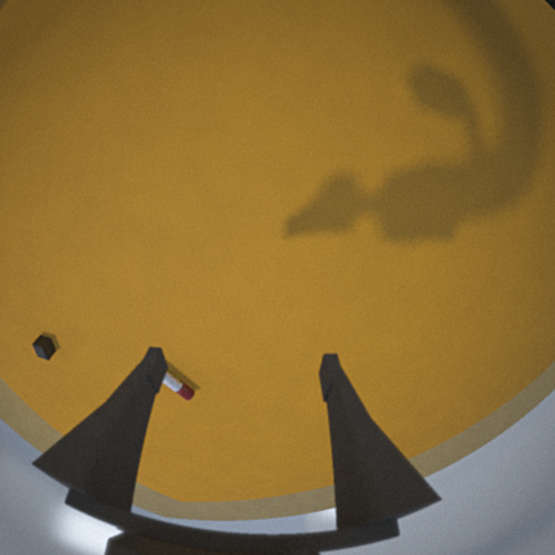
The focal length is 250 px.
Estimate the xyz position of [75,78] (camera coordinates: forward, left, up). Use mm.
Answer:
(103, 149, 156)

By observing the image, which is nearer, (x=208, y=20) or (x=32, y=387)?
(x=208, y=20)

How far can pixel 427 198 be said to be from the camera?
0.17m

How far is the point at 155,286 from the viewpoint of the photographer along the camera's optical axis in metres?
0.18

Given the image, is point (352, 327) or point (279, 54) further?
point (352, 327)

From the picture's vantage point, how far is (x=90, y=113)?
12.0cm

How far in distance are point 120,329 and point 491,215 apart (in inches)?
14.50

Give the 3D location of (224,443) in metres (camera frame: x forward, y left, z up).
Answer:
(0.300, 0.074, -0.238)

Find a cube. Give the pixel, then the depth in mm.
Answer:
[44, 347], 188 mm

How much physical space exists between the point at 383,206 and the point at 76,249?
0.816ft

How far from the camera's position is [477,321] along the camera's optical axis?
229mm

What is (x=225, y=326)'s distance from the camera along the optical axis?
20.6 centimetres

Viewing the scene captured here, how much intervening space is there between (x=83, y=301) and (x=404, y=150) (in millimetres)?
298

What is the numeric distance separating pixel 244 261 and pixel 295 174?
0.07 metres

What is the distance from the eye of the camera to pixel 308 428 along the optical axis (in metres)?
0.29

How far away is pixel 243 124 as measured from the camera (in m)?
0.14

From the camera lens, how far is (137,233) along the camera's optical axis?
0.542ft

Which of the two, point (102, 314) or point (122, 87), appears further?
point (102, 314)

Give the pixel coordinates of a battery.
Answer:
(179,386)
